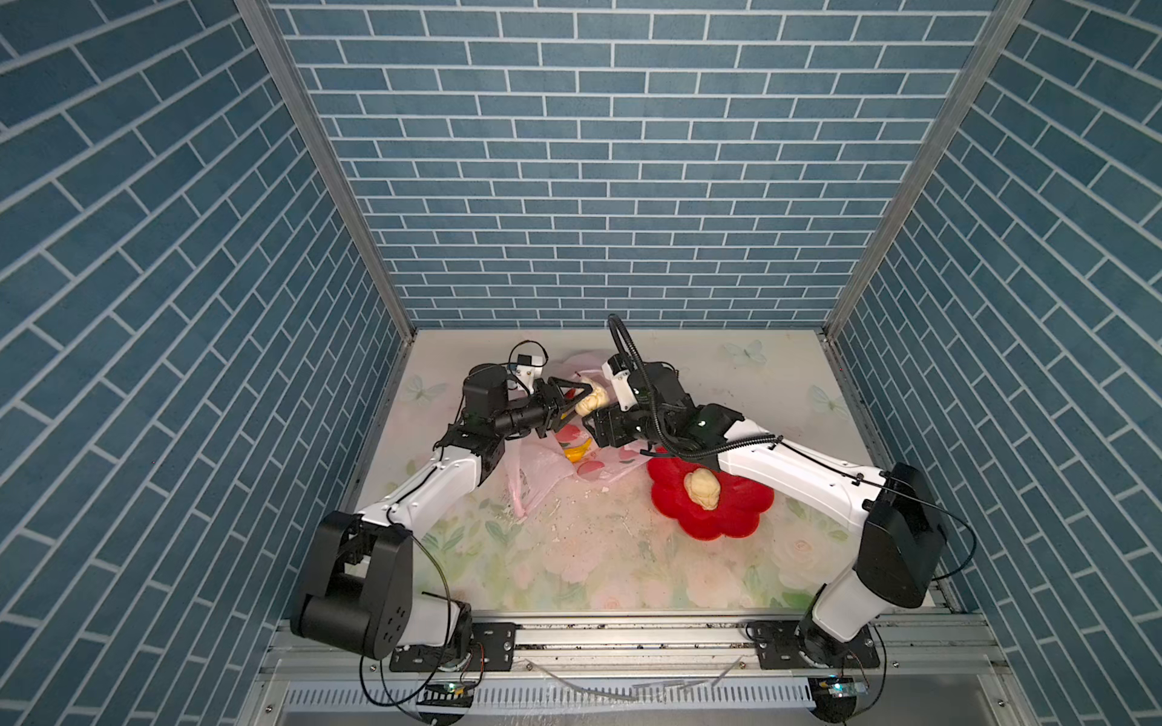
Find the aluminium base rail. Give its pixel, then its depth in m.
(514, 671), 0.731 m
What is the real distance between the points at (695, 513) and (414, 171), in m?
0.91
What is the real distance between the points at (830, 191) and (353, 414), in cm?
116.6
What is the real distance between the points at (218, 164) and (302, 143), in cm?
23.3
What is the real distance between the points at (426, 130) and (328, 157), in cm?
20.4
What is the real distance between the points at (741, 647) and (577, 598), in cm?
29.4
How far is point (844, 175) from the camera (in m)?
0.94
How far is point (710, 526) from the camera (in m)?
0.85
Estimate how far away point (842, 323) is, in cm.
124.1
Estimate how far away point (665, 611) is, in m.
0.80
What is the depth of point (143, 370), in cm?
54.7
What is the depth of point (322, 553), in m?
0.44
